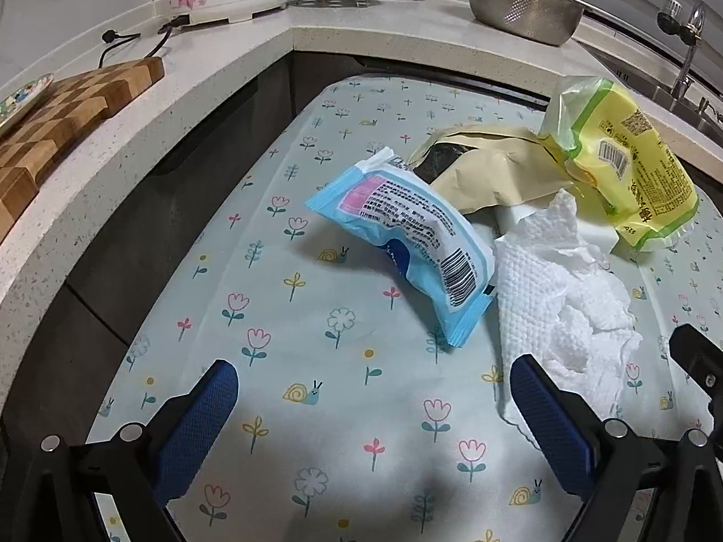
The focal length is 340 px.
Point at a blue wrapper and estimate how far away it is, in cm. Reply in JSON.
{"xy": [414, 245], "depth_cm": 18.8}
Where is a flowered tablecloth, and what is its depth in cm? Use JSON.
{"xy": [315, 453], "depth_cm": 15.0}
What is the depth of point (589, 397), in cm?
16.7
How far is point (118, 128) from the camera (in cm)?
20.5
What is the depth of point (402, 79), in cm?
43.1
